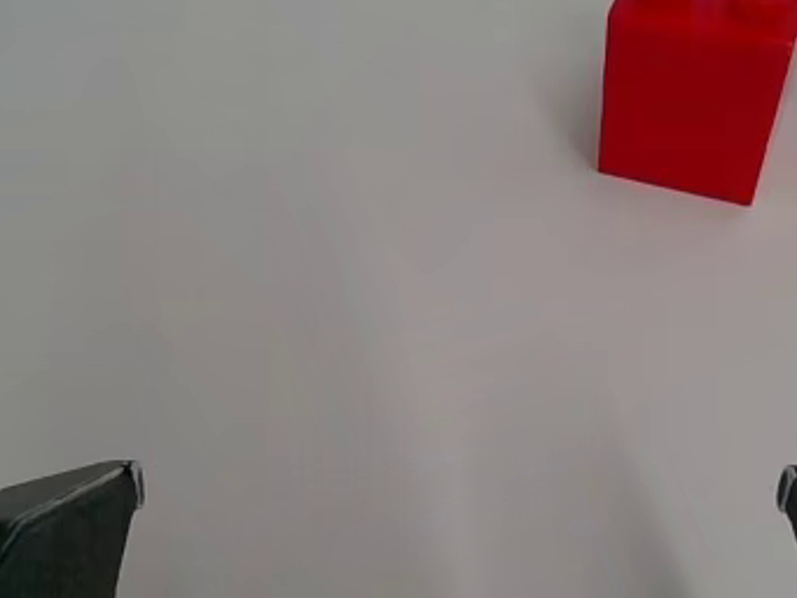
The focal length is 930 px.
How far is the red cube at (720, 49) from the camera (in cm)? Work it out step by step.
Actual span ≈ 3.2 cm
Edge pixels: (607, 16), (789, 70)
Apparent span = √((789 − 607)² + (70 − 16)²) = 190 px
Depth = focal length × actual span ÷ apparent span = 930 × 3.2 ÷ 190 = 15.7 cm
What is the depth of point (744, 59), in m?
0.156
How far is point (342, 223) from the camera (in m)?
0.188
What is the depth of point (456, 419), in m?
0.159
